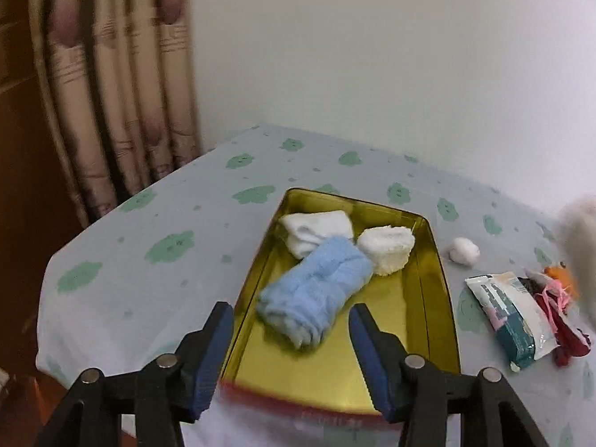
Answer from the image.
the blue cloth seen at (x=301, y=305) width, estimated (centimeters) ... 5.6
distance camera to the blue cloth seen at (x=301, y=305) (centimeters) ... 21.3
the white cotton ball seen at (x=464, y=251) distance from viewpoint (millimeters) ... 304
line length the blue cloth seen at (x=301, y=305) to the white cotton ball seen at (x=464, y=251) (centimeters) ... 23.9
